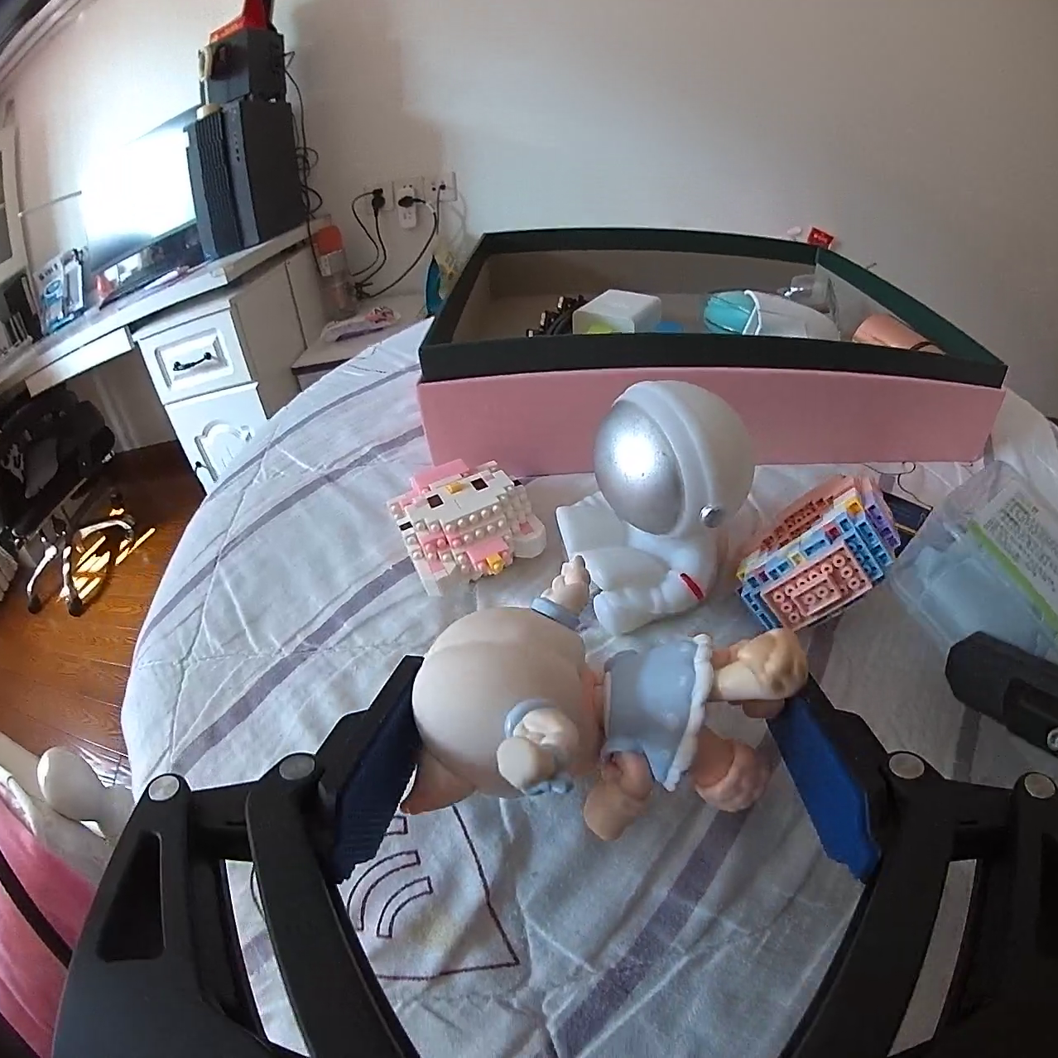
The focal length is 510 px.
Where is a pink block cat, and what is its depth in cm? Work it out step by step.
Pixel: (462, 521)
Edges: (405, 549), (525, 492)
Apparent size = √((525 − 405)² + (549 − 492)²) = 133 px
Physical size ≈ 4.2 cm
Depth = focal length × physical size ÷ apparent size = 510 × 4.2 ÷ 133 = 16.1 cm
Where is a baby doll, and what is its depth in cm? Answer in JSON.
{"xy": [525, 695], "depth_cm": 8.4}
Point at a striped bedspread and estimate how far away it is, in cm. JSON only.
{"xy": [295, 561], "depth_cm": 16.3}
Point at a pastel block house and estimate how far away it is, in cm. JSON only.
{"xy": [814, 553], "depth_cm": 12.1}
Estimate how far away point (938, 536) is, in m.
0.104
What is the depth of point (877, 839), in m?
0.056
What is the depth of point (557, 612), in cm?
10.6
